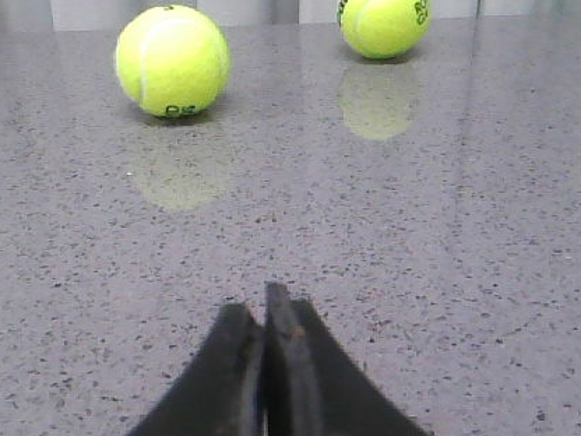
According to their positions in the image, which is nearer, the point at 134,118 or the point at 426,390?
the point at 426,390

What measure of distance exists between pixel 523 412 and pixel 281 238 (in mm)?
123

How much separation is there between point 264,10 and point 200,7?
0.196 ft

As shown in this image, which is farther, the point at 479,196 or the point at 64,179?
the point at 64,179

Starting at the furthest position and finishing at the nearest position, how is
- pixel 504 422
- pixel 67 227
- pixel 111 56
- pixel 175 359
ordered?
1. pixel 111 56
2. pixel 67 227
3. pixel 175 359
4. pixel 504 422

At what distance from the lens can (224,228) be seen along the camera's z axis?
0.300 m

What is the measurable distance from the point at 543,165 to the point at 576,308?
121 millimetres

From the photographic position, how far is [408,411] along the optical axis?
203 mm

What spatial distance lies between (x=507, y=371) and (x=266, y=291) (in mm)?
83

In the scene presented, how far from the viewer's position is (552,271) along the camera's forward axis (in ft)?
0.866

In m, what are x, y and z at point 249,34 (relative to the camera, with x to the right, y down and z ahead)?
(-0.037, -0.164, 0.605)

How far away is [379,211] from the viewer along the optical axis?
310 mm

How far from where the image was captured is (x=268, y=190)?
33.2 centimetres

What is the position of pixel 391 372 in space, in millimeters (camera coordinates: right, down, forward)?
(31, 48, 217)

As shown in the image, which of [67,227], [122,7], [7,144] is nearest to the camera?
[67,227]

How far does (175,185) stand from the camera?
13.38 inches

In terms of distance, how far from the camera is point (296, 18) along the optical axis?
2.099 feet

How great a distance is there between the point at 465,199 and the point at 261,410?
0.231 m

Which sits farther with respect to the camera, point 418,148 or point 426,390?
point 418,148

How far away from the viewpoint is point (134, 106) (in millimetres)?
446

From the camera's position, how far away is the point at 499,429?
19.7 centimetres

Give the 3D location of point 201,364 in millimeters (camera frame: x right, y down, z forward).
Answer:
(-13, 21, 99)

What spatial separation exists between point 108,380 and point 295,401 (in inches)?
5.60
